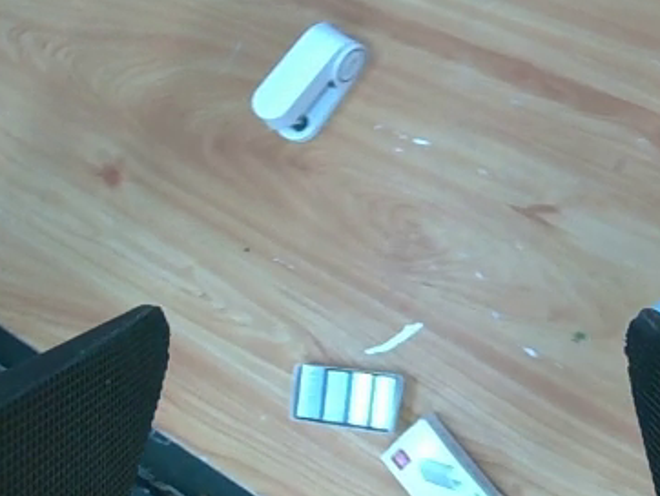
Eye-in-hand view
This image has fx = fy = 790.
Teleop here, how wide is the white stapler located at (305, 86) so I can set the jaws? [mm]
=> Around 40 mm.
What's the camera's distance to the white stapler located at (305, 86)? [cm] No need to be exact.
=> Around 41 cm.
